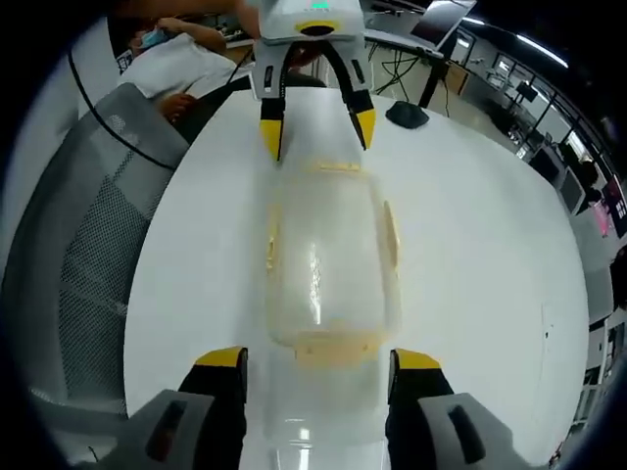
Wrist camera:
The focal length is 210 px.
Estimate depth: the spot at pixel (347, 310). In cm, please. 16.4
Estimate depth: the spot at pixel (415, 95). In cm, please. 169.6
Estimate depth: the spot at pixel (216, 215). In cm, please. 19.4
Estimate depth: the spot at pixel (359, 287). In cm, please. 17.3
Estimate depth: the spot at pixel (477, 165). In cm, please. 27.4
Estimate depth: the spot at pixel (379, 355). In cm, please. 14.9
Quick one: depth of the spot at pixel (190, 321)? In cm, please. 15.0
